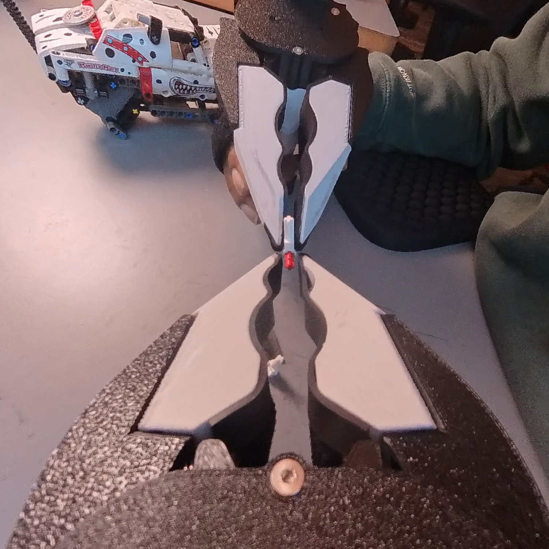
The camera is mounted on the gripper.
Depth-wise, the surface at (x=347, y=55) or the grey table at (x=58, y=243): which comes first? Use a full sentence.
Of the surface at (x=347, y=55) and the grey table at (x=58, y=243), the shallower in depth is the surface at (x=347, y=55).
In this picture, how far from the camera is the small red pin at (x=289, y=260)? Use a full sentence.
Looking through the camera, the small red pin at (x=289, y=260) is about 14.9 centimetres away.
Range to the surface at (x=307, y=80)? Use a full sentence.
Looking through the camera, the surface at (x=307, y=80) is about 18.6 centimetres away.
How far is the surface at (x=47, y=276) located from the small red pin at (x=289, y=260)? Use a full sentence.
The real-world distance between the surface at (x=47, y=276) and the small red pin at (x=289, y=260) is approximately 16.7 centimetres.
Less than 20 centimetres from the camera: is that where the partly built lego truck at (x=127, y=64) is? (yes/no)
no
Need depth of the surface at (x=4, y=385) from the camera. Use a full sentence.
The z-distance from the camera to the surface at (x=4, y=385) is 16.7 centimetres.
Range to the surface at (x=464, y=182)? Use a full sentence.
The distance from the camera to the surface at (x=464, y=182) comes out to 32.2 centimetres.
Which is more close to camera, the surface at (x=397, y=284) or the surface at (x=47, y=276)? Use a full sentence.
Of the two, the surface at (x=397, y=284) and the surface at (x=47, y=276), the one nearest the camera is the surface at (x=47, y=276).
